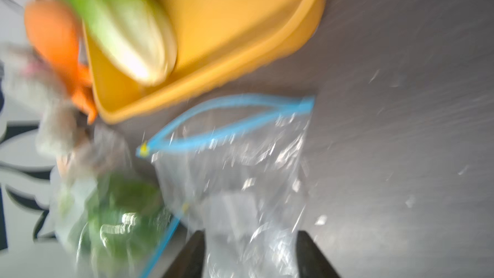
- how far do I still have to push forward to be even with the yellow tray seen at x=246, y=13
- 0.19 metres
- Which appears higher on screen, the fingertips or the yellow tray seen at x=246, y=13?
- The yellow tray seen at x=246, y=13
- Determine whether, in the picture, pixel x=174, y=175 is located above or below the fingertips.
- Above
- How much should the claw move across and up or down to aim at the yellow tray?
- Left: 0.01 metres, up: 0.11 metres
